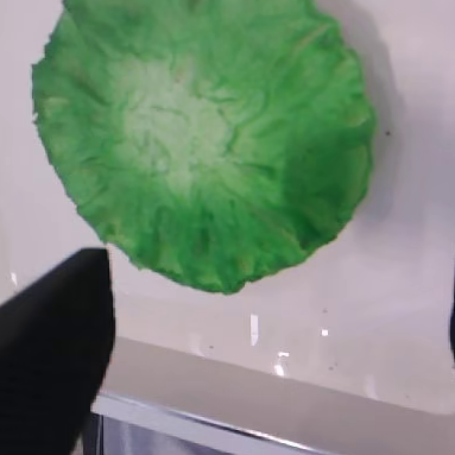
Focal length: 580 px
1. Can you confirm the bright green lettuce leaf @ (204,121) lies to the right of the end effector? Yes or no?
No
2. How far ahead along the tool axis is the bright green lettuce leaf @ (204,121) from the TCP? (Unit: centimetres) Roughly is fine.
8
